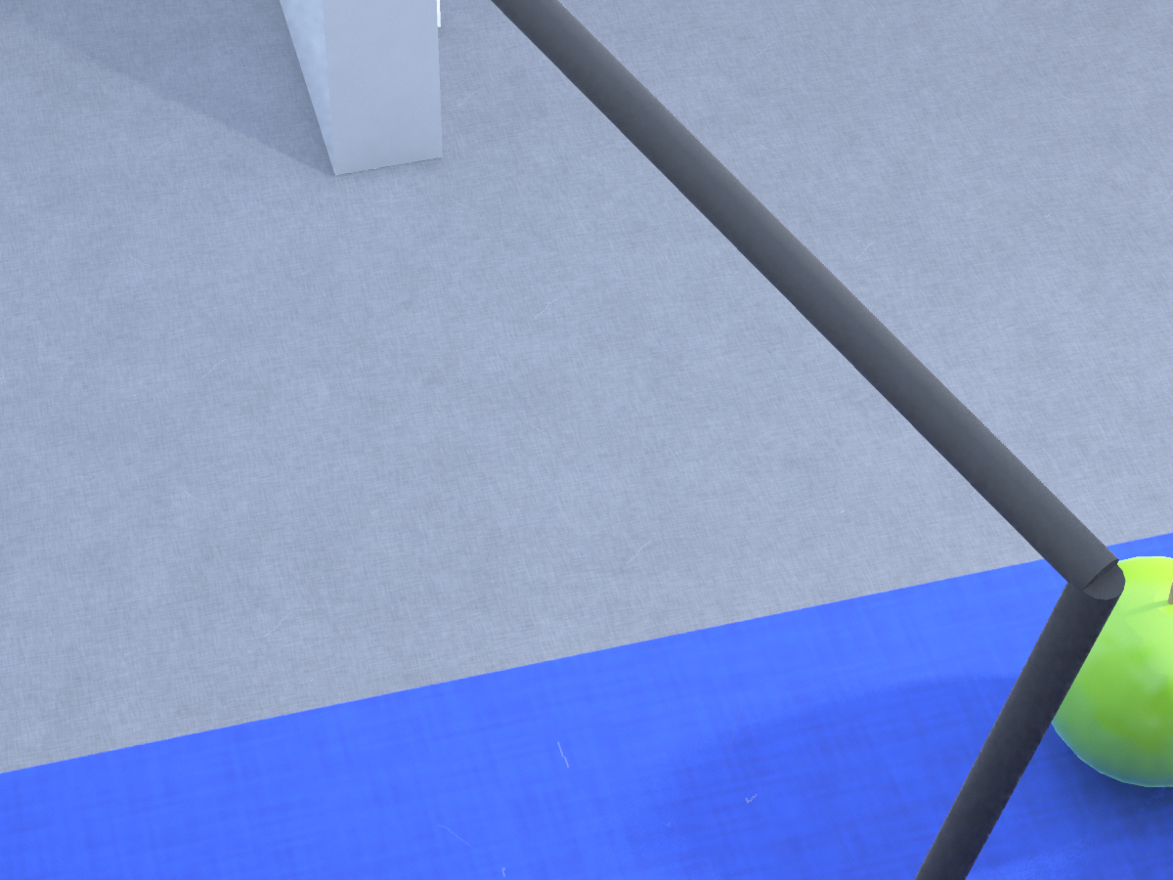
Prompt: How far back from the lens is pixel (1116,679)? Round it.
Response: 0.9 m

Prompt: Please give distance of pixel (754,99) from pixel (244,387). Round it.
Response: 0.6 m

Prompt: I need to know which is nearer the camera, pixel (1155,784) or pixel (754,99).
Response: pixel (1155,784)

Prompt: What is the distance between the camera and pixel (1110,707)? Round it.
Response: 0.9 m

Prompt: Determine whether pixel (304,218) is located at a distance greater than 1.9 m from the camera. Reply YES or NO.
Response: YES

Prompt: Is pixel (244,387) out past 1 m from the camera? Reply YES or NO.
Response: YES

